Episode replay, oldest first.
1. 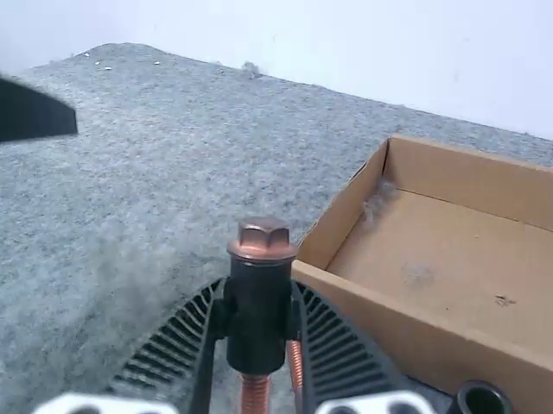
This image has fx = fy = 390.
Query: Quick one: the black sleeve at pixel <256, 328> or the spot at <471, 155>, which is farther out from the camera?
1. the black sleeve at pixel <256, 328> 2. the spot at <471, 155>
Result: 2. the spot at <471, 155>
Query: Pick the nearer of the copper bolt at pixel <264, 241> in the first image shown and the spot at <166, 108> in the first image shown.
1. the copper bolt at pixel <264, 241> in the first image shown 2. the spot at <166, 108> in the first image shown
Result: 1. the copper bolt at pixel <264, 241> in the first image shown
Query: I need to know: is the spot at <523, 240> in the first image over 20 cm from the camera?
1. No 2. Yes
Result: 2. Yes
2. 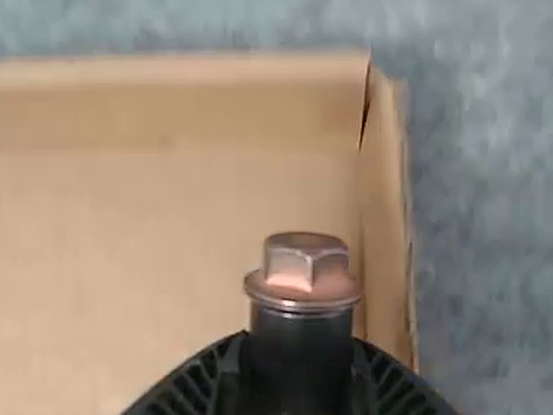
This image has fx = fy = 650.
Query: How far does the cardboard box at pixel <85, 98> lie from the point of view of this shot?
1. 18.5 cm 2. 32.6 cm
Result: 1. 18.5 cm
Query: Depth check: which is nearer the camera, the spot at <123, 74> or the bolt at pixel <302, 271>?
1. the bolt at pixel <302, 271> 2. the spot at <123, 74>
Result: 1. the bolt at pixel <302, 271>
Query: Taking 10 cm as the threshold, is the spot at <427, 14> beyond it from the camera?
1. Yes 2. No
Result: 1. Yes
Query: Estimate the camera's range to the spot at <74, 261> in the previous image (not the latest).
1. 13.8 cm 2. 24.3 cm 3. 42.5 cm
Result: 2. 24.3 cm
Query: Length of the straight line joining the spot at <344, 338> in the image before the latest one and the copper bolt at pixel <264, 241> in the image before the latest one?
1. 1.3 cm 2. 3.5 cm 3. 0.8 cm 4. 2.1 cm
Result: 2. 3.5 cm
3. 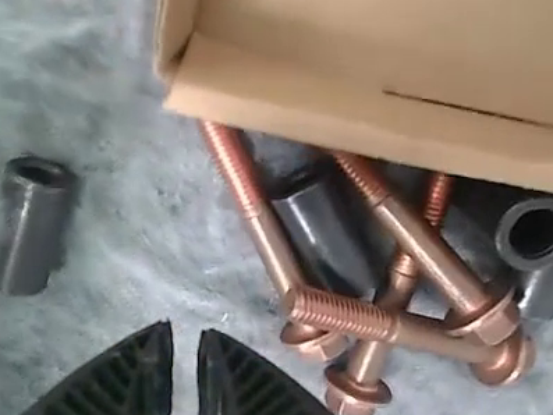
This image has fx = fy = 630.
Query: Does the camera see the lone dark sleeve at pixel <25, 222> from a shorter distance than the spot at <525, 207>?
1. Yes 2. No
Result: 2. No
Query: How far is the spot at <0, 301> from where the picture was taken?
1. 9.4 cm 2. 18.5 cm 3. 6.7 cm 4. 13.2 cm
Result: 2. 18.5 cm
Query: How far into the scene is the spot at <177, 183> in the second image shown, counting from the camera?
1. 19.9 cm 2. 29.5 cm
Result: 1. 19.9 cm
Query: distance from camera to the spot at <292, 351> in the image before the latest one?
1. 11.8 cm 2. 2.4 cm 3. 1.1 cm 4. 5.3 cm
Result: 1. 11.8 cm
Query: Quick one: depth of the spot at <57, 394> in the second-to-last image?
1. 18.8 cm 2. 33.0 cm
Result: 1. 18.8 cm
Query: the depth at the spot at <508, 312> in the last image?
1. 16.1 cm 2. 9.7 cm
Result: 1. 16.1 cm
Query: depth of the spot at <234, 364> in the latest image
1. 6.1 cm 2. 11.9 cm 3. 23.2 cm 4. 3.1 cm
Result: 2. 11.9 cm
